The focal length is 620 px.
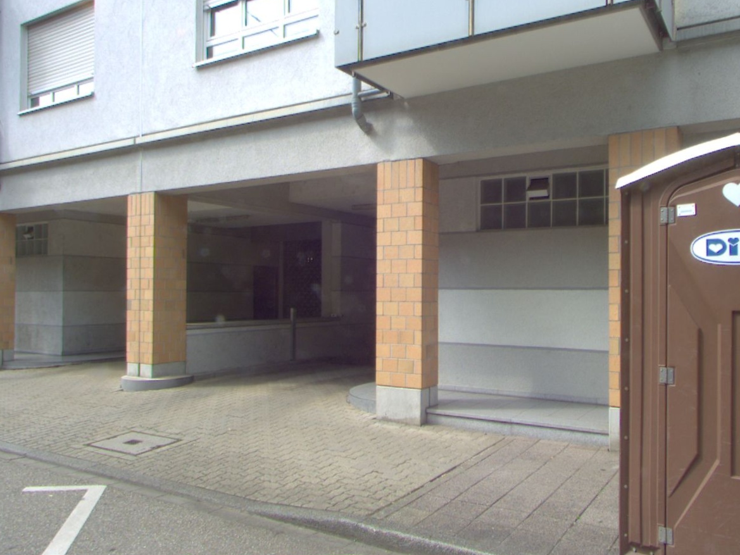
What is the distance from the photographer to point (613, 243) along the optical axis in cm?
683

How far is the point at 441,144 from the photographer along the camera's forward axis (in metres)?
6.61

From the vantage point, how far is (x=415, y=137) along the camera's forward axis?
6799mm

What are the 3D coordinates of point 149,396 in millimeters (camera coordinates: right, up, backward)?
(-2981, -1551, -8652)

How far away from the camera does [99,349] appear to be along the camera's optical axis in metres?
13.5

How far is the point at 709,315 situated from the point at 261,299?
15.5 m

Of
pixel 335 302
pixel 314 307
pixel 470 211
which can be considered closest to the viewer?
pixel 470 211

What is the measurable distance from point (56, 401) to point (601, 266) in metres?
7.18

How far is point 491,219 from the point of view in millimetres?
8341

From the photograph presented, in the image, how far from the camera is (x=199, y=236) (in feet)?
51.4

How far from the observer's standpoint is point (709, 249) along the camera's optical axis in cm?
295

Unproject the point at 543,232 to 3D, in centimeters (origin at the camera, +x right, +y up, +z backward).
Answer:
(208, 51, -729)

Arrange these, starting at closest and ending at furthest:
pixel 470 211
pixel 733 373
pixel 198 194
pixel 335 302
pixel 733 373, pixel 470 211, pixel 198 194, pixel 335 302

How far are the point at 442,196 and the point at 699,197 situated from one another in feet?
15.6

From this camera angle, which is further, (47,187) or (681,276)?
(47,187)

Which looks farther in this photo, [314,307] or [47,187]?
[314,307]

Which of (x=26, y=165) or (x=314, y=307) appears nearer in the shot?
(x=26, y=165)

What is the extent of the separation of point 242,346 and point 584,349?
5934mm

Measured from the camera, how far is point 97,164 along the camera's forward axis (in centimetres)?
1013

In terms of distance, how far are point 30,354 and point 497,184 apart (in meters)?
10.7

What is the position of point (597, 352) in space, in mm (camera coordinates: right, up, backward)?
(2577, -811, -6880)

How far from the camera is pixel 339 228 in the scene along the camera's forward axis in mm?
13062

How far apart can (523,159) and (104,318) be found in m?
9.99
